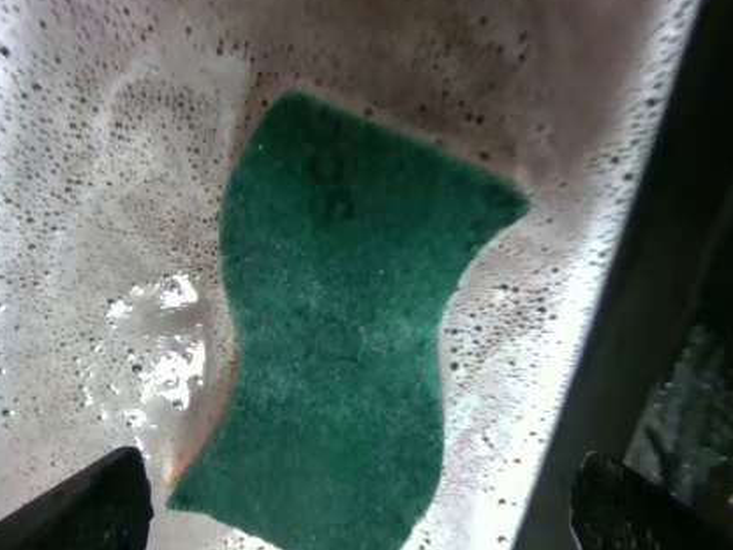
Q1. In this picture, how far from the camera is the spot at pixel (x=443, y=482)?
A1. Approx. 18 cm.

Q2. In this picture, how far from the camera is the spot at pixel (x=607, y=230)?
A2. Approx. 17 cm.

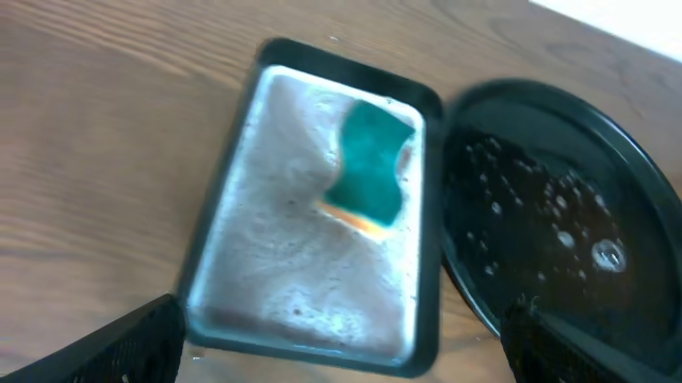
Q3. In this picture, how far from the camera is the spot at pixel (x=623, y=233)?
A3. Approx. 41 cm.

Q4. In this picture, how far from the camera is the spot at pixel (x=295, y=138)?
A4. Approx. 32 cm.

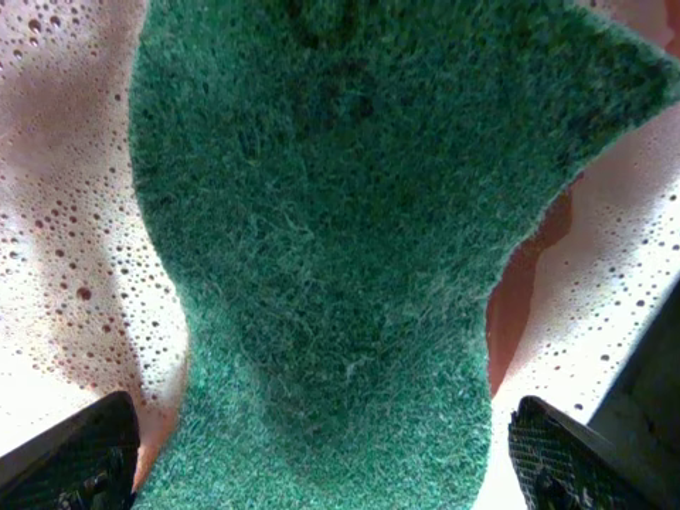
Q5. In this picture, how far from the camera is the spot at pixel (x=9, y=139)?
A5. Approx. 7 cm.

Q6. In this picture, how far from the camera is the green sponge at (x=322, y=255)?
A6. Approx. 8 cm.

